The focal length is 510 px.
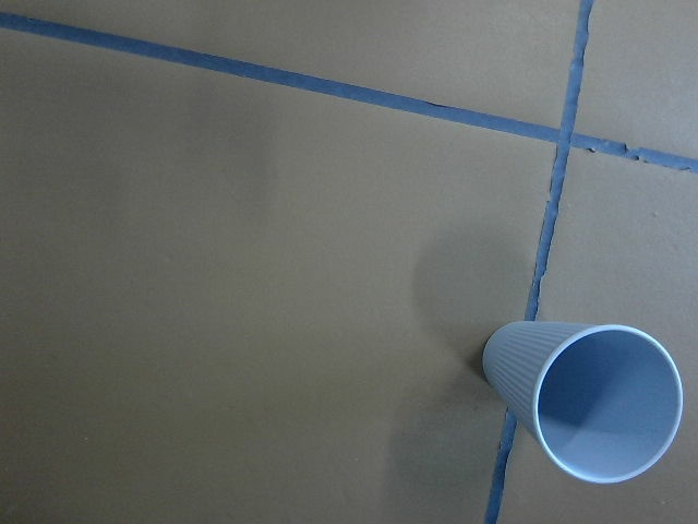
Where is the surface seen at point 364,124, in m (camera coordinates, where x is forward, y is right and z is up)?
(0.352, 0.011, 0.097)

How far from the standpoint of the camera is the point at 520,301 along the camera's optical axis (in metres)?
0.367

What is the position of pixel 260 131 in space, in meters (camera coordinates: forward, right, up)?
(0.345, -0.061, 0.091)

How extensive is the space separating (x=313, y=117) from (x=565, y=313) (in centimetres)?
22.9

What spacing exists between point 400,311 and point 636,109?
228mm

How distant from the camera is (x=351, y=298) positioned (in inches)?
13.98

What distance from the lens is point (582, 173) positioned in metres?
0.369

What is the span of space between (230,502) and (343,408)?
101mm

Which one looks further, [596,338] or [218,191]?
[218,191]

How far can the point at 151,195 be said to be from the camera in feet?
1.114

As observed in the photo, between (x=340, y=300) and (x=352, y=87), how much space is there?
0.147 m

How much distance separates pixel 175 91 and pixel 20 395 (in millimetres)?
227

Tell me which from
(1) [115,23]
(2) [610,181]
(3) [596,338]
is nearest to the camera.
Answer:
(3) [596,338]

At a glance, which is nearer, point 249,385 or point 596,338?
point 596,338

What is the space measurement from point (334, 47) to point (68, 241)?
22.1 cm

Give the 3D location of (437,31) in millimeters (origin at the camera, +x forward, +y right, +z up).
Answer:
(355, 62, 163)

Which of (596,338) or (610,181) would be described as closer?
(596,338)

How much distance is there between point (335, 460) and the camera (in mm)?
358

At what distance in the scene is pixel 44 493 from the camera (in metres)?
0.339

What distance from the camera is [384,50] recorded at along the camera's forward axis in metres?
0.351

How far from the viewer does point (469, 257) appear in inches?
14.27

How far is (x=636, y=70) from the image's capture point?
0.370 meters

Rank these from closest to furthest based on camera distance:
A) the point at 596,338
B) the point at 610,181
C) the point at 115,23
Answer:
the point at 596,338
the point at 115,23
the point at 610,181
